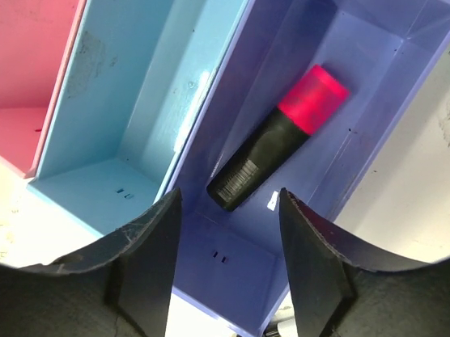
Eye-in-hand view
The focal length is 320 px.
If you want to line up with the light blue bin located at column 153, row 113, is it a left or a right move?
Left
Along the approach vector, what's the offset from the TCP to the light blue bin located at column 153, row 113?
89 mm
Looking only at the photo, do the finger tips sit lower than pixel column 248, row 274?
No
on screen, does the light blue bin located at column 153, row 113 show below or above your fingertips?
Above
